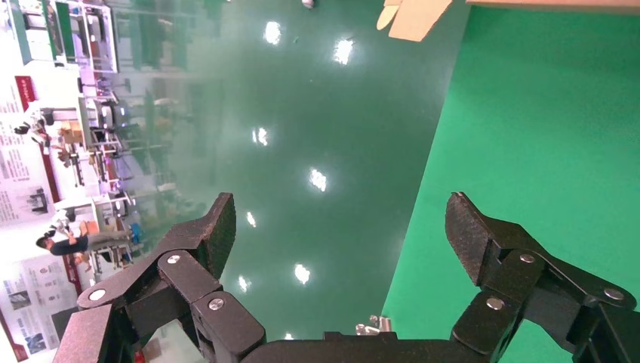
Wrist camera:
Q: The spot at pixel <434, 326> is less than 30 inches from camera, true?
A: Yes.
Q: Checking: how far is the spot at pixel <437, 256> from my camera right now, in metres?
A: 0.407 metres.
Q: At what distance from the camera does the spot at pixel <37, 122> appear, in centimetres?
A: 383.9 centimetres.
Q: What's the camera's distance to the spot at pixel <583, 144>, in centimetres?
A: 27.2 centimetres.
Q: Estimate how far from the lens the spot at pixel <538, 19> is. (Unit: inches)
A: 11.0 inches.
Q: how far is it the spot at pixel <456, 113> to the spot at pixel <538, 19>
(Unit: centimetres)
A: 10.5 centimetres.
